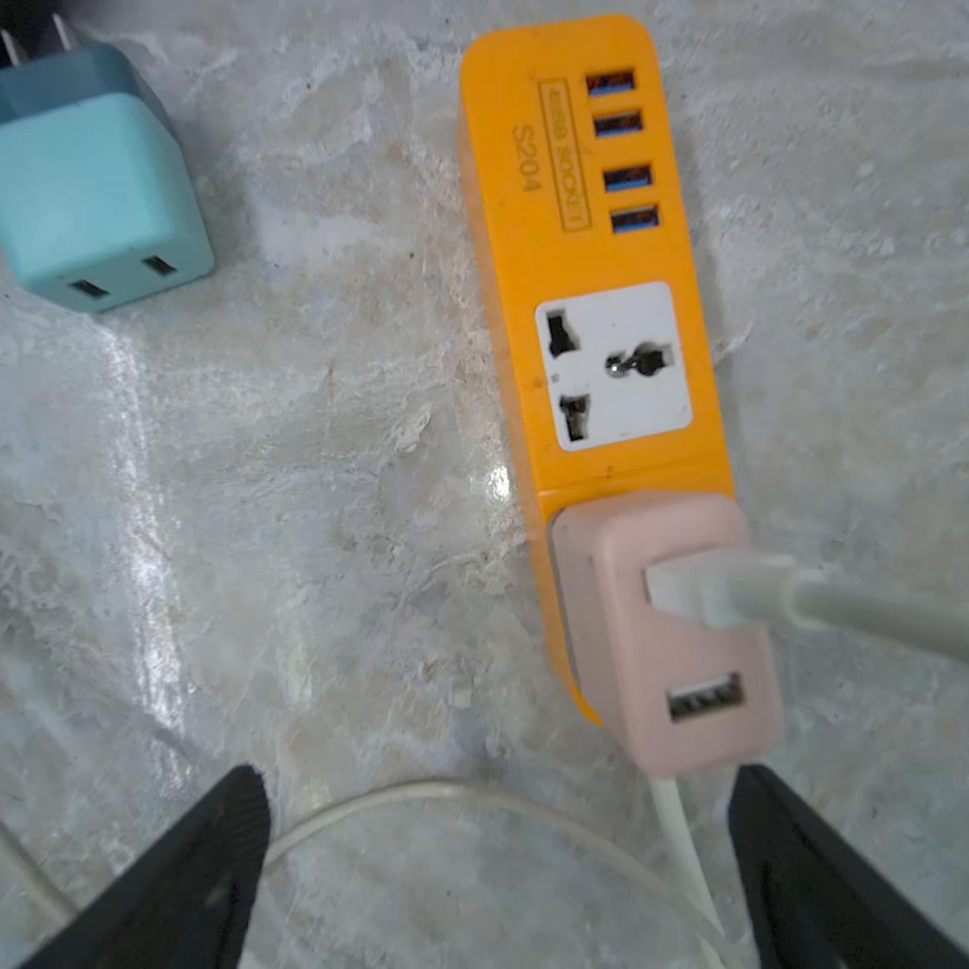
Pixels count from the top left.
* **fingertip approach offset of the orange power strip @ [592, 253]:** 77mm.
* **required lateral move for the orange power strip @ [592, 253]:** Right.
* **the teal adapter @ [75, 195] along-axis offset from the jaw tips:** 75mm.
* **the pink adapter @ [674, 646] left/right from fingers:** 26mm right.
* **the teal adapter @ [75, 195] left/right of gripper:** Left.
* **the teal adapter @ [75, 195] height off gripper centerline, wrist view:** 88mm up.
